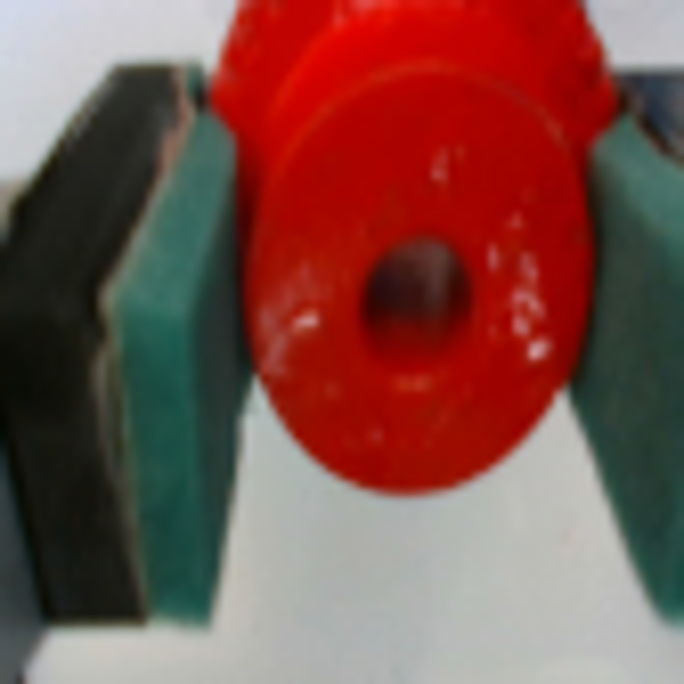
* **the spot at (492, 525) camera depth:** 33.1 centimeters
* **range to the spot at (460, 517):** 32.7 centimeters
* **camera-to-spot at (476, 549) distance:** 33.5 centimeters
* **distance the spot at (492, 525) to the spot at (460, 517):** 2.1 centimeters
